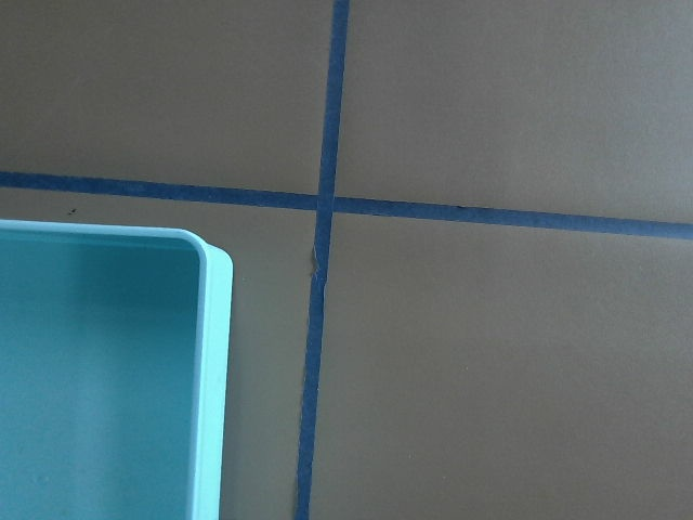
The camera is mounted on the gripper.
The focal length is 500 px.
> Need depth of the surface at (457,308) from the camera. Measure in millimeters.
332mm
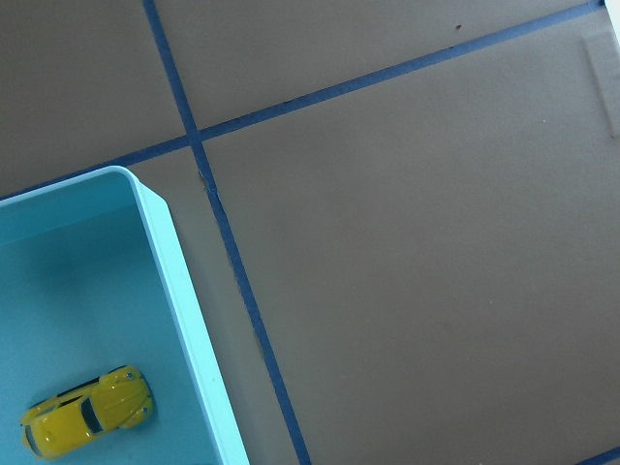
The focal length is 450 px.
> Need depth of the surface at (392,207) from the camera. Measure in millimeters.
410mm
